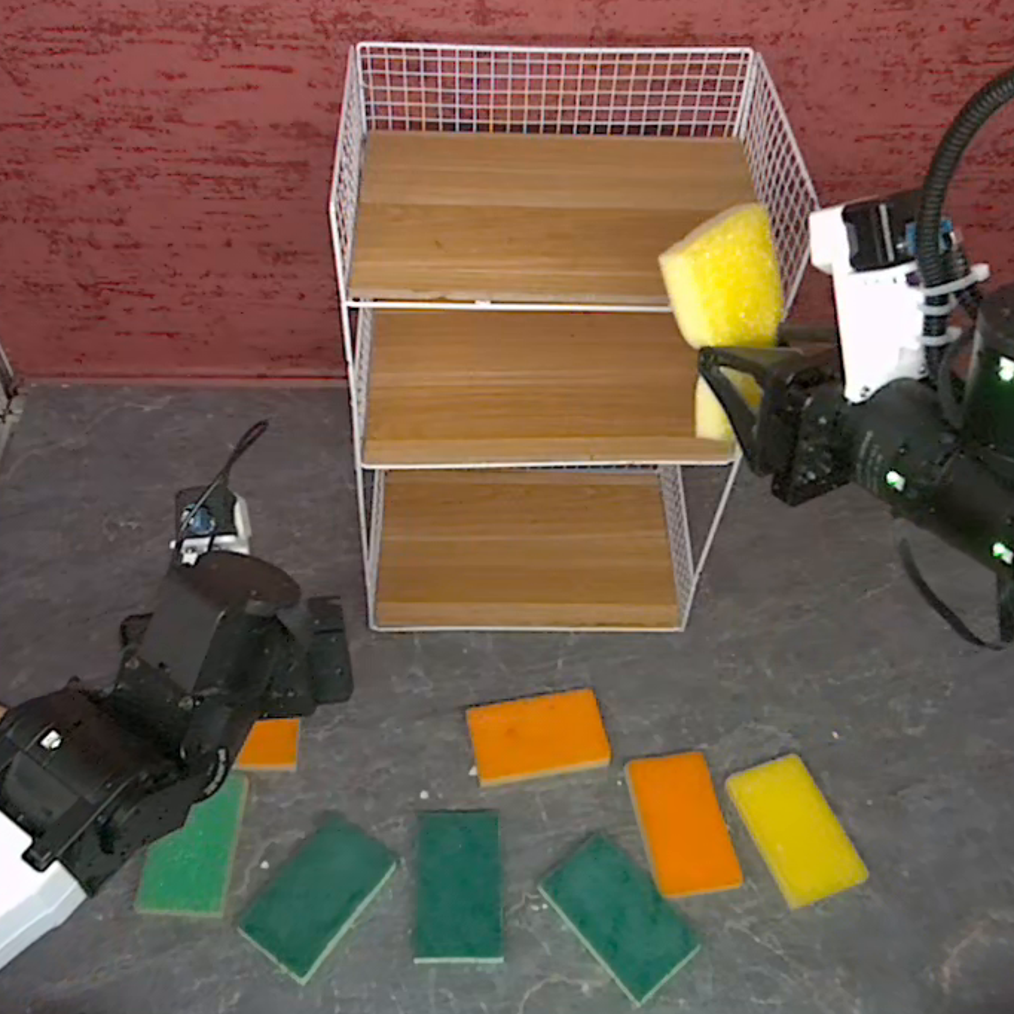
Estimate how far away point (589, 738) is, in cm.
94.6
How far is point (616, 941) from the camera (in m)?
0.837
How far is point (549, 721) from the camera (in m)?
0.953
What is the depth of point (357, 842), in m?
0.900
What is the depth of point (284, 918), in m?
0.854
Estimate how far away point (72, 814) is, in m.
0.475
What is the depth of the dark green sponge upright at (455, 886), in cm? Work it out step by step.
Real size ≈ 11.8 cm
Edges: (455, 809), (455, 964)
Size in the image = 964 − 809 = 155 px
Focal length ≈ 1080 px
Distance = focal length × real size ÷ size in the image = 1080 × 11.8 ÷ 155 = 82.2 cm
